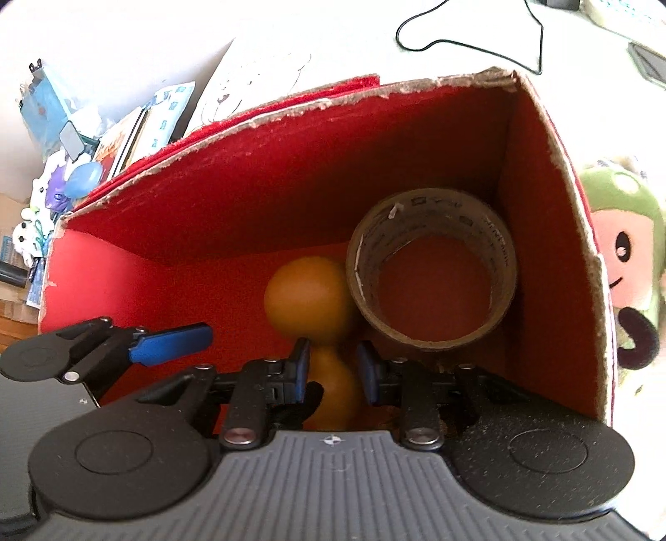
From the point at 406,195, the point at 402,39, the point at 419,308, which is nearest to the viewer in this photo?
the point at 406,195

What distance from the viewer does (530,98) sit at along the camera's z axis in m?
0.073

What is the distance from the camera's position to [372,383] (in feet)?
0.321

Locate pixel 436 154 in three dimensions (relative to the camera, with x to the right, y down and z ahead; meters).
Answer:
(0.045, -0.051, 0.126)

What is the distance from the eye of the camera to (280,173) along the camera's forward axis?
14.3 cm

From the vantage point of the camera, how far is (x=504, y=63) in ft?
0.742

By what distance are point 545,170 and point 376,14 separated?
389 mm

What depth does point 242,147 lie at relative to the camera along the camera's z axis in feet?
0.402

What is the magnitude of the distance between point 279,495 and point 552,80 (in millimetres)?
352

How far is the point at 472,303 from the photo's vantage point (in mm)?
182

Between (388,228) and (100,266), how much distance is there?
0.227m

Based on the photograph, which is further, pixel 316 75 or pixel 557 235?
pixel 316 75

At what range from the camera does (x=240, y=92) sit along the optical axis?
340 mm

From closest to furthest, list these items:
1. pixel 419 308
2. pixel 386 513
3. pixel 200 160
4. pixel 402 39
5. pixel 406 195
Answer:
pixel 386 513
pixel 200 160
pixel 406 195
pixel 419 308
pixel 402 39

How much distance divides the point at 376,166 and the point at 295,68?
27.4 centimetres

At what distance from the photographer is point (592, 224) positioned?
0.058m

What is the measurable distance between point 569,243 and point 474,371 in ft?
0.157

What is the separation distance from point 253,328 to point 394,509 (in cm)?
20.7

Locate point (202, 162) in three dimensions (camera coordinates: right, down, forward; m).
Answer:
(-0.061, -0.050, 0.129)

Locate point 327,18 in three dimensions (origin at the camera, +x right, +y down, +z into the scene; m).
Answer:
(-0.009, -0.363, 0.340)

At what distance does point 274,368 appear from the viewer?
0.097 meters

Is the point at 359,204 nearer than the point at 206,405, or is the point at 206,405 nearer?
the point at 206,405

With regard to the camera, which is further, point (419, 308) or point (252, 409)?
point (419, 308)
